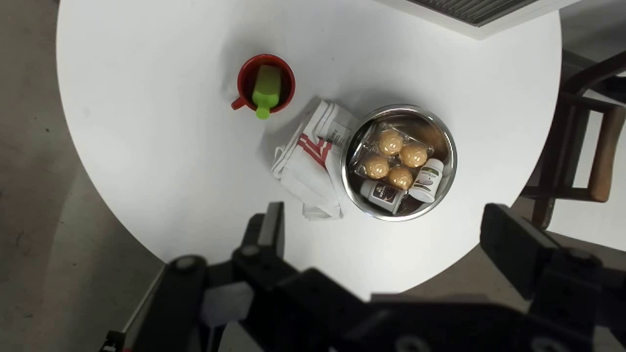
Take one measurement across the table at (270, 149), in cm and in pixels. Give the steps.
True span ≈ 86.4 cm
Opposite edges: (76, 149), (541, 149)
Span in the image = 541 - 76 = 465 px
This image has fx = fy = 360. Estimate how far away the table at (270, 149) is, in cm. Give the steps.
Depth = focal length * true span / span in the image = 360 * 86.4 / 465 = 66.9 cm
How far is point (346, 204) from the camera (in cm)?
69.1
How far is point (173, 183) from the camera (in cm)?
64.5
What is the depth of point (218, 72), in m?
0.623
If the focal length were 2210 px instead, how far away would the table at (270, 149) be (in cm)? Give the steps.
Depth = focal length * true span / span in the image = 2210 * 86.4 / 465 = 410.6 cm
